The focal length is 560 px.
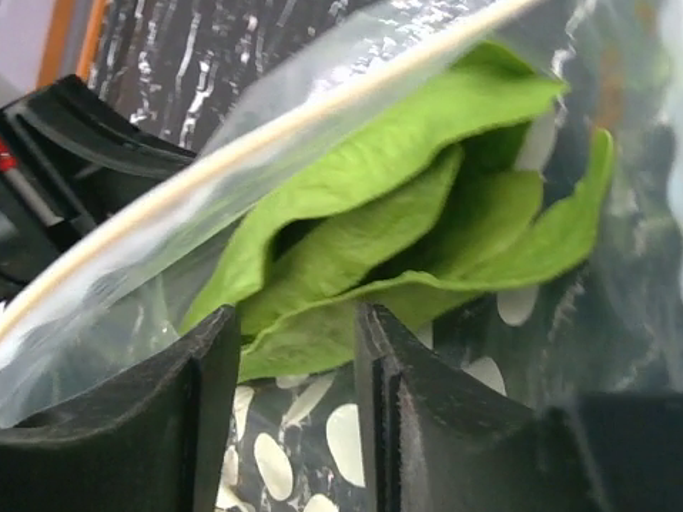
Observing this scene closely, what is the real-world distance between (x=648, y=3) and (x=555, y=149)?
0.162 feet

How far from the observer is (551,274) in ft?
0.556

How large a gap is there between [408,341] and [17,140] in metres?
0.198

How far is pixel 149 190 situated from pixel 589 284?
0.601 feet

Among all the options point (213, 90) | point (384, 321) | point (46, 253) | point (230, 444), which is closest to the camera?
point (384, 321)

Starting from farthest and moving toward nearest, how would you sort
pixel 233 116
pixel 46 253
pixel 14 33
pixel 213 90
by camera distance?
pixel 14 33, pixel 213 90, pixel 233 116, pixel 46 253

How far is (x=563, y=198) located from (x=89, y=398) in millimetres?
153

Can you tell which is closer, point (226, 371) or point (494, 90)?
point (226, 371)

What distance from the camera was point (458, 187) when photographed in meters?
0.200

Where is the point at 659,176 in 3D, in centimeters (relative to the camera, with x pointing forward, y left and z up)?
(16.1, -9.1, 2.3)

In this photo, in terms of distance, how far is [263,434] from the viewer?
11.34 inches

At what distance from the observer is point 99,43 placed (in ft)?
1.955

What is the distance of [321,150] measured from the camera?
16.7 cm

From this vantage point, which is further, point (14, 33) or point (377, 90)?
point (14, 33)

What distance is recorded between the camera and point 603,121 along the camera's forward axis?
17.5 cm

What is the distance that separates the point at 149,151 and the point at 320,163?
0.407 ft

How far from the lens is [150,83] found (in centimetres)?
47.3

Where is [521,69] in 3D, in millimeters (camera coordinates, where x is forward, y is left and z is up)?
(161, -52, 54)

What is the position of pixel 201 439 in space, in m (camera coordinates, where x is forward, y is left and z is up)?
(0.100, 0.025, -0.033)

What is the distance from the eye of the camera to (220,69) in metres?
0.379

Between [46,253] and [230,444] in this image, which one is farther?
[230,444]

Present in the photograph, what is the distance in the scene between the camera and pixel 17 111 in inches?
8.83

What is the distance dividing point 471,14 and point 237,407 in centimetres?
22.6
